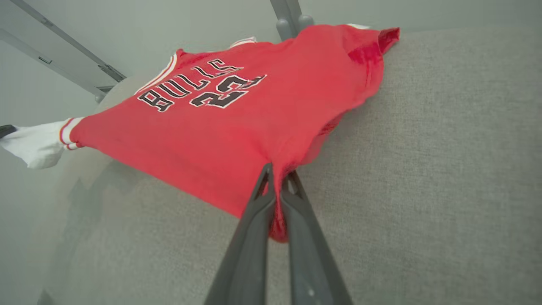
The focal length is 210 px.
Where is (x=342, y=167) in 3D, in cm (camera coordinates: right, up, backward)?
(7.1, -1.5, -20.6)

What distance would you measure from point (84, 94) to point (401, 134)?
113.2 centimetres

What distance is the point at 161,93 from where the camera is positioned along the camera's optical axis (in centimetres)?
28.9

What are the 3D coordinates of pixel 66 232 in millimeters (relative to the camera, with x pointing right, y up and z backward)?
(-371, -146, -359)

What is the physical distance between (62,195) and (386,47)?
25.17 inches

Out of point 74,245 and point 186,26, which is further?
point 186,26

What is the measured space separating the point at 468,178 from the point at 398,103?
9.3cm

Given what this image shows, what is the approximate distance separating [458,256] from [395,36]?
0.814ft

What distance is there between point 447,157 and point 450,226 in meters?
0.058

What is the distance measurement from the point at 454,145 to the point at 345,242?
0.128m

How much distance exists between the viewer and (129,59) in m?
0.954

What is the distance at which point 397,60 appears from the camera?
24.2 cm

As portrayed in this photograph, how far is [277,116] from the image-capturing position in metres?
0.198

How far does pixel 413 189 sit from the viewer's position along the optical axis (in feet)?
0.577

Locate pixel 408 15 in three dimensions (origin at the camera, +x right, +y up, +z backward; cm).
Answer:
(31.1, 31.0, -45.8)

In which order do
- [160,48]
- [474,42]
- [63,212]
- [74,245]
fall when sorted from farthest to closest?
[160,48] > [63,212] > [74,245] > [474,42]

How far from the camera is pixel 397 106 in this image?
0.214 metres

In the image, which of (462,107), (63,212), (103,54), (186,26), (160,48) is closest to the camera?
(462,107)

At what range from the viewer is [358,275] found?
166 mm

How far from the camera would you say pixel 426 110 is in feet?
0.660

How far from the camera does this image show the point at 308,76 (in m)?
0.229

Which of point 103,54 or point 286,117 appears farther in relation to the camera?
point 103,54
